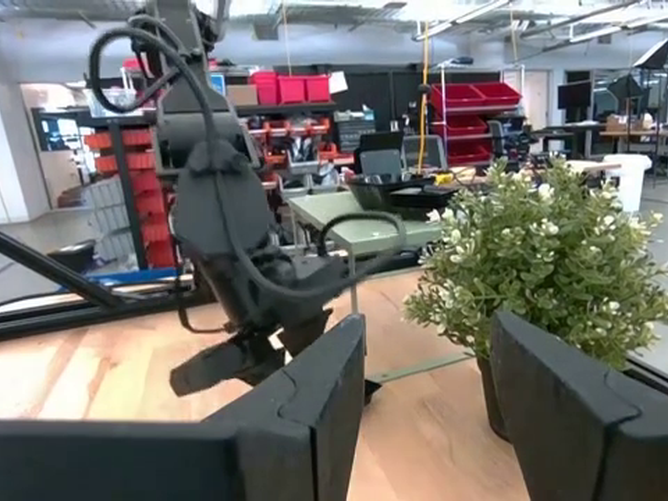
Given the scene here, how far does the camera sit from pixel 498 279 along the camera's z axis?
28.7 cm

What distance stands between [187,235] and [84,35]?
548.6 centimetres

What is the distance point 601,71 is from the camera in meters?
4.623

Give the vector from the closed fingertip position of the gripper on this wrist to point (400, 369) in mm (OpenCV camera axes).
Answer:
(50, 109, 377)

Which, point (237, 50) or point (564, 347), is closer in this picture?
point (564, 347)

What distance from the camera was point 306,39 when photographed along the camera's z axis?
4.591m

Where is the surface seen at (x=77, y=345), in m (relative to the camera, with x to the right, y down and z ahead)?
(-0.338, 0.127, 0.633)

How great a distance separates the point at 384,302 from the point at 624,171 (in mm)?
3666

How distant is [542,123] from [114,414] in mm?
5206

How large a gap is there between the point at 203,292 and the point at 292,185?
5.230ft

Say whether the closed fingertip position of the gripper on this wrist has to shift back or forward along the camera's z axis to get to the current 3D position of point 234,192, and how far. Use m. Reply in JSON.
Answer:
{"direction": "forward", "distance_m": 0.213}

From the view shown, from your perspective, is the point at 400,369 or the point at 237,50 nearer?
the point at 400,369

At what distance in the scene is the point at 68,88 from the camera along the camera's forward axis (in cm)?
482.1

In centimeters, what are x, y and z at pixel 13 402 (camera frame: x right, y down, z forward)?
(-33.5, 16.0, 50.8)

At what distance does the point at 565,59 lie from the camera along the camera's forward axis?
463.6 centimetres

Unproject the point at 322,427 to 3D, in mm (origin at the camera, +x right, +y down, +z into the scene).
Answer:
(-2, 25, 63)

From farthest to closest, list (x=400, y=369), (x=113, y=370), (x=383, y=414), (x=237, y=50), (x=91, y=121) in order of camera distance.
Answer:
(x=237, y=50) > (x=91, y=121) > (x=113, y=370) > (x=400, y=369) > (x=383, y=414)

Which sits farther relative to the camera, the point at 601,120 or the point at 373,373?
the point at 601,120

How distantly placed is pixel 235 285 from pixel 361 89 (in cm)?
434.7

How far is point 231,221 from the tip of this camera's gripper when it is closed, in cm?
22.7

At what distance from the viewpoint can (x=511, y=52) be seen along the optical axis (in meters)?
4.716

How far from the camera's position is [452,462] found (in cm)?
34.3

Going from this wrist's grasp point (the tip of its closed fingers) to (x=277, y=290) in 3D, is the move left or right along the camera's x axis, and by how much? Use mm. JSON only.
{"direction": "left", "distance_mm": 64}

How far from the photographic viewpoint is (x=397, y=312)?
0.638 meters

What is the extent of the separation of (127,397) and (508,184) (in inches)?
16.98

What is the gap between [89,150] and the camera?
261.6 cm

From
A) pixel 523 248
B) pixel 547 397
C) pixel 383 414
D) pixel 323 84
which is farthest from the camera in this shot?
pixel 323 84
